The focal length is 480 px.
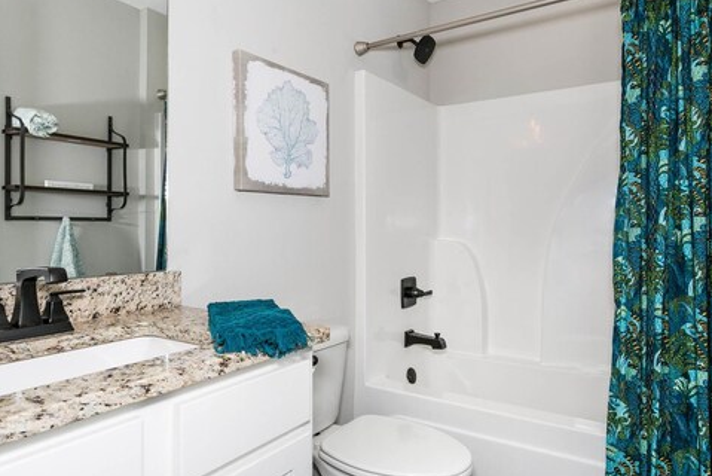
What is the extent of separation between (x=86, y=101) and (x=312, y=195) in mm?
888

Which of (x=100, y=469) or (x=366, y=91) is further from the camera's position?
(x=366, y=91)

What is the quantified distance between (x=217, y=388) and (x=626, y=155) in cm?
162

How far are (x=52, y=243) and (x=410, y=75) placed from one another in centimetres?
207

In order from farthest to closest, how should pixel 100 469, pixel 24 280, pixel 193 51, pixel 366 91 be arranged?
pixel 366 91 → pixel 193 51 → pixel 24 280 → pixel 100 469

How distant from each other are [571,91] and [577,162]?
37 centimetres

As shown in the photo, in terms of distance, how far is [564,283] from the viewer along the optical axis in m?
2.46

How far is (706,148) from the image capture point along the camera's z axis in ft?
5.29

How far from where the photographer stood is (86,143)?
1297mm

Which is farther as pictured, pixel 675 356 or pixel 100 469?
pixel 675 356

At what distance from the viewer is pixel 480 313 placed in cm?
269

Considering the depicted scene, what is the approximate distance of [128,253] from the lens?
137cm

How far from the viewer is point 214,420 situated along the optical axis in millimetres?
953

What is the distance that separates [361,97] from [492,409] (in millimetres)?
1461

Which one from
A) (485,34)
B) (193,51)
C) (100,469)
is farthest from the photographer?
(485,34)

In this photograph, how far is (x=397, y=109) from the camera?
249 centimetres

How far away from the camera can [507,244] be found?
265 cm

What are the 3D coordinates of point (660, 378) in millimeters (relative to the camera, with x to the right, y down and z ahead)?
(1066, 490, 1649)

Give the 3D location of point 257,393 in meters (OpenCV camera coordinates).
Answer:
(-0.21, 0.33, 1.05)

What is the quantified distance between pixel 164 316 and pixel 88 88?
63cm

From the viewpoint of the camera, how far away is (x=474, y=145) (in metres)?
2.75

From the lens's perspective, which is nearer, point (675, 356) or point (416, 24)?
point (675, 356)

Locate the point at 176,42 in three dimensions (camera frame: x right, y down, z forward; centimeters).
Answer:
(-53, -58, 146)
